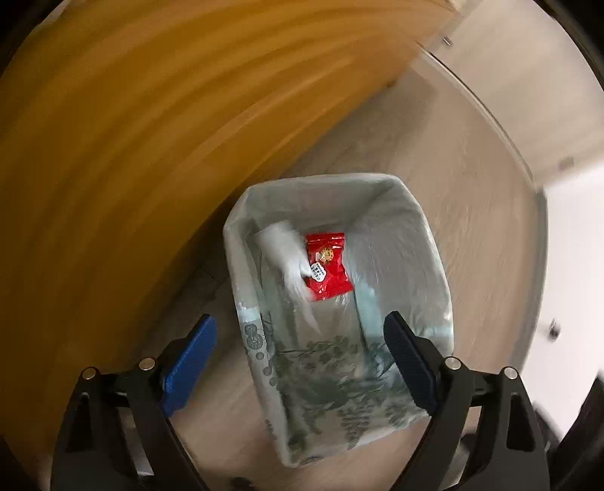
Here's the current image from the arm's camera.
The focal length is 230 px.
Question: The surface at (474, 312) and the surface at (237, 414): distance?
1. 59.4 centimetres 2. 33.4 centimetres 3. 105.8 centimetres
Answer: 1. 59.4 centimetres

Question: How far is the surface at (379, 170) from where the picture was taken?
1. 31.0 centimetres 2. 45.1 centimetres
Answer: 2. 45.1 centimetres

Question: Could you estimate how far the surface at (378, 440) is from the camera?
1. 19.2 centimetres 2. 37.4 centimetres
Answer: 2. 37.4 centimetres

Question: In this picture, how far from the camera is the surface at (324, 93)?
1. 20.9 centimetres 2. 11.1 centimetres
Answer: 1. 20.9 centimetres

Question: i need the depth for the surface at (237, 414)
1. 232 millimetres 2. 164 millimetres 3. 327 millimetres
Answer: 3. 327 millimetres

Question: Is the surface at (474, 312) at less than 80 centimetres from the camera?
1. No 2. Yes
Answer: 2. Yes

